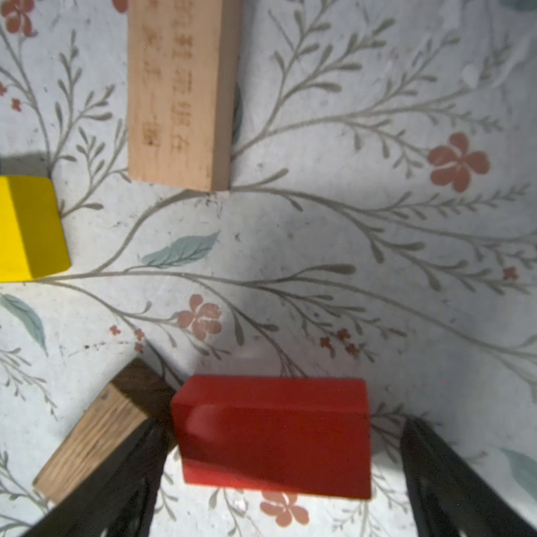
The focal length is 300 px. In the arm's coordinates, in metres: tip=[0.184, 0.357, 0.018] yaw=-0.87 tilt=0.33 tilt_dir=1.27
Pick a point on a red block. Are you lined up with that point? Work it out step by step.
Red block: at (266, 433)
Where the gripper would land: (288, 435)
Offset right in the image ~ -0.005 m
Offset up in the image ~ 0.005 m
Image right, in the arm's axes = (cos(yaw), sin(yaw)) = (cos(-0.87), sin(-0.87)) = (0.645, -0.764)
Image up, in the arm's axes = (-sin(yaw), cos(yaw)) = (0.764, 0.645)
Move = offset right * image right + offset up * image up = -0.005 * (0.645, -0.764) + 0.005 * (0.764, 0.645) = (0.001, 0.007) m
New position = tip + move = (0.184, 0.357) + (0.001, 0.007) = (0.185, 0.364) m
Length of the move = sqrt(0.001**2 + 0.007**2) = 0.007 m
Lined up (within 0.02 m)? 0.007 < 0.02, so yes
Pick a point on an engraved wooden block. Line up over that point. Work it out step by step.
Engraved wooden block: at (182, 34)
Where the gripper would land: (288, 435)
Offset right in the image ~ -0.024 m
Offset up in the image ~ 0.104 m
Image right, in the arm's axes = (cos(yaw), sin(yaw)) = (cos(-0.87), sin(-0.87)) = (0.645, -0.764)
Image up, in the arm's axes = (-sin(yaw), cos(yaw)) = (0.764, 0.645)
Move = offset right * image right + offset up * image up = -0.024 * (0.645, -0.764) + 0.104 * (0.764, 0.645) = (0.064, 0.085) m
New position = tip + move = (0.184, 0.357) + (0.064, 0.085) = (0.248, 0.442) m
Length of the move = sqrt(0.064**2 + 0.085**2) = 0.106 m
Already lined up (within 0.02 m)? 0.106 >= 0.02, so no
